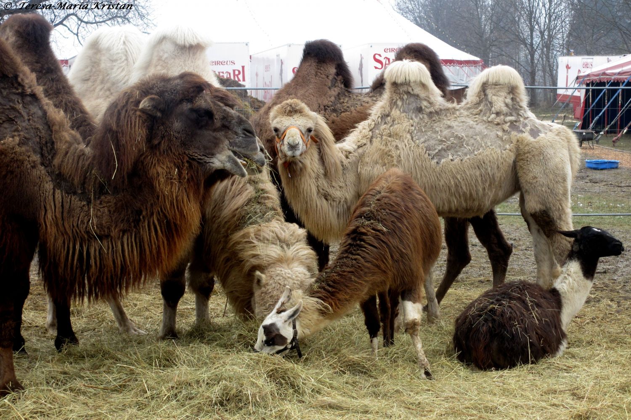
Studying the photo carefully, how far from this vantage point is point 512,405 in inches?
156

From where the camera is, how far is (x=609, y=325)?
5844 millimetres

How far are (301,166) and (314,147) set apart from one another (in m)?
0.23

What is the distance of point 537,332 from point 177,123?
3.06m

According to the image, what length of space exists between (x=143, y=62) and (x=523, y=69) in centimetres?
3809

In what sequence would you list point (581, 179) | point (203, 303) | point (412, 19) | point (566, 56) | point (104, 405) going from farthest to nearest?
1. point (412, 19)
2. point (566, 56)
3. point (581, 179)
4. point (203, 303)
5. point (104, 405)

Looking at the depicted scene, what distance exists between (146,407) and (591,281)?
3690mm

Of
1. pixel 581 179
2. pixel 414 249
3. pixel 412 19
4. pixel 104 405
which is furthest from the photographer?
pixel 412 19

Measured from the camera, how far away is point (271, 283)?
459cm

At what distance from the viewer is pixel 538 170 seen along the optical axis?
5801 mm

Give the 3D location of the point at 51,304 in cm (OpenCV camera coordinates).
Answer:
(-241, 87, 583)

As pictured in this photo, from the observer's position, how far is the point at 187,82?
423 cm

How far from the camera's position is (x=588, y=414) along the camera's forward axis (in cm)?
385

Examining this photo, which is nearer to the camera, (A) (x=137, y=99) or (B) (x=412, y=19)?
(A) (x=137, y=99)

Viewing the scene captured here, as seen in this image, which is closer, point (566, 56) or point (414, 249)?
point (414, 249)

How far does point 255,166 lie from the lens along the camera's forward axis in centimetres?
462

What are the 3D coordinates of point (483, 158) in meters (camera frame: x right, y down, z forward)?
(1.56, -0.48, 5.90)

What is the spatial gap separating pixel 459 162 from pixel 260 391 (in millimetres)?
3079

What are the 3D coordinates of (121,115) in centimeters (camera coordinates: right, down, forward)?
(-124, -60, 407)

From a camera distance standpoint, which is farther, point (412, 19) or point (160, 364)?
point (412, 19)

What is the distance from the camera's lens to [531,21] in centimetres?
3888

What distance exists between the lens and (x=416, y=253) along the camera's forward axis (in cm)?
474

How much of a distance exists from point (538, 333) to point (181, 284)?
289 cm
